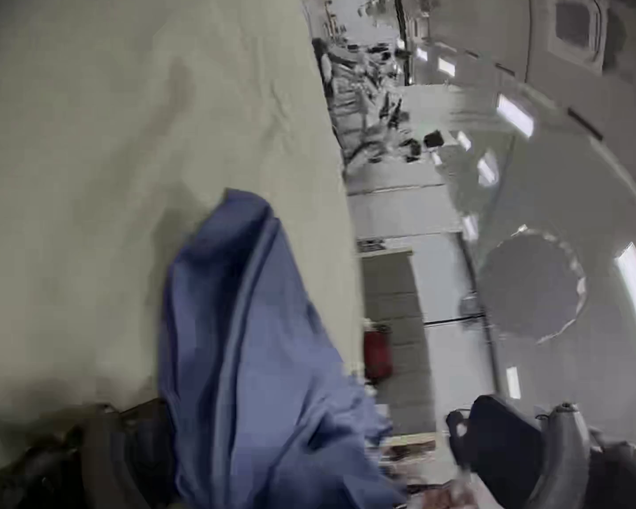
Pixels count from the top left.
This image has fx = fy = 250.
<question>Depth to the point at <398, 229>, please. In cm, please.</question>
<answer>approx. 318.3 cm</answer>
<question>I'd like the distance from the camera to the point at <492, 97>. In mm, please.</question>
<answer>approx. 4451 mm</answer>
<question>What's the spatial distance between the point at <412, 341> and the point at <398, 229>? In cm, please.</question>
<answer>approx. 217.9 cm</answer>
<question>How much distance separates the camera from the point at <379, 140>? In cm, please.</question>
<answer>approx. 257.1 cm</answer>
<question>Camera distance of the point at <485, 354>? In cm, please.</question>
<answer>approx. 548.2 cm</answer>
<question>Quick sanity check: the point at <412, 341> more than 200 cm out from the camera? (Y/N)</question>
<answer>N</answer>
